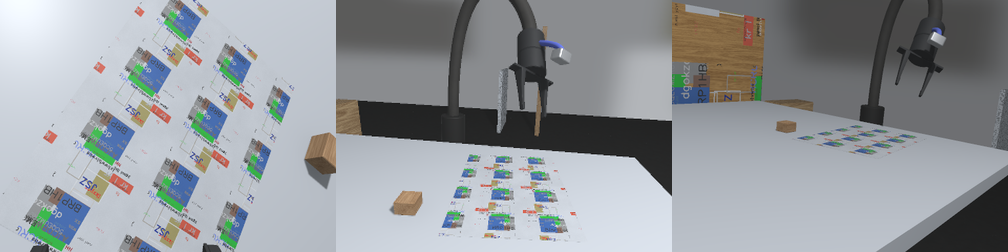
Not the pixel distance, the real one: how far is pixel (225, 8) from the block near (326, 153)?
a. 2.1 cm b. 9.4 cm c. 4.4 cm d. 20.2 cm
d

Less than 67 cm from the camera: is that where the block near (326, 153) is?
a. No b. Yes
b

Pixel (315, 98) is how far from pixel (270, 178)?
a. 26.2 cm b. 13.8 cm
b

What's the distance from my viewpoint to pixel (270, 178)?
a. 46.9 cm b. 66.4 cm c. 93.9 cm d. 33.1 cm
d

Roughly how much farther back than pixel (220, 65) is pixel (315, 98)?
a. 6.9 cm b. 3.5 cm c. 1.8 cm
a

What is the depth value of pixel (225, 8)?
a. 8.7 cm b. 17.6 cm c. 4.3 cm d. 35.8 cm
d

Where along the depth axis is pixel (128, 101), counting from the camera?
a. 13.9 cm b. 96.5 cm c. 26.5 cm d. 50.6 cm
c

Is pixel (261, 22) further away from the camera than pixel (10, 178)?
a. Yes b. No
a

